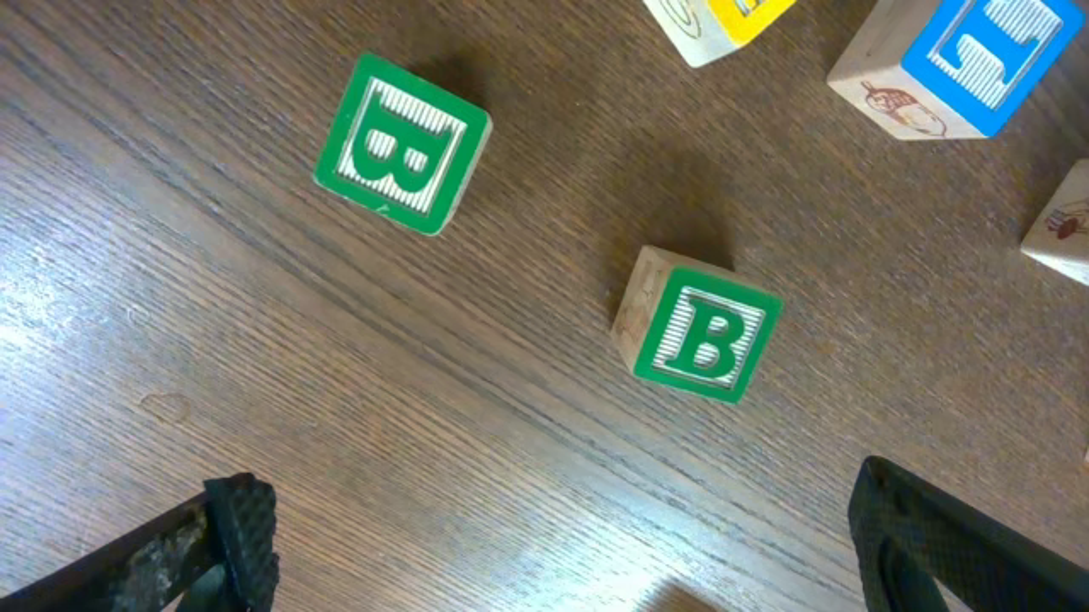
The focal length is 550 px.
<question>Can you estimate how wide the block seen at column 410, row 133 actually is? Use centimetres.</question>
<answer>3</answer>
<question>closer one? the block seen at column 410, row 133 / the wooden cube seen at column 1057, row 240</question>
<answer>block</answer>
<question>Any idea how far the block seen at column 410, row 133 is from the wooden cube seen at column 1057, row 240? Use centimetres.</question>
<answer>18</answer>
